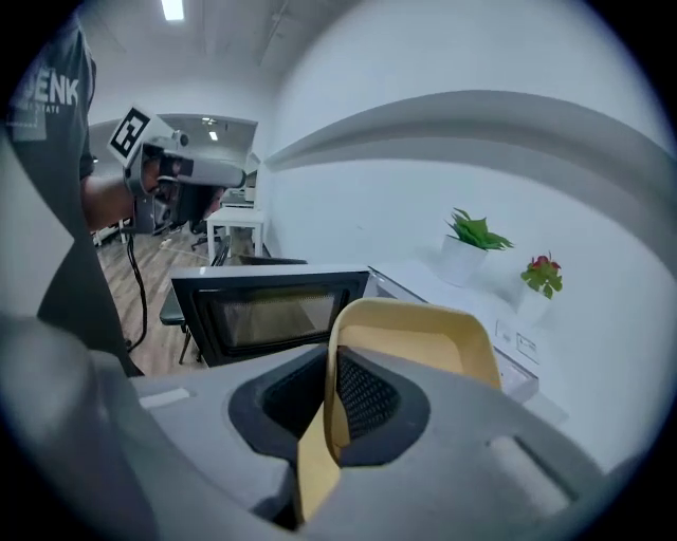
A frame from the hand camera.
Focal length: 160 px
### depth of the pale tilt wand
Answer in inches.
no pale tilt wand in view

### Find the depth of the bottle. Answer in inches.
not visible

### Which of these is closer to the viewer: the point at column 328, row 230 or the point at column 427, row 232?
the point at column 427, row 232

### Point to an open door, then give the depth in inches.
column 269, row 312, 10.8 inches

### Between the point at column 313, row 171 and the point at column 259, row 237, which is further from where the shot was taken?
the point at column 259, row 237

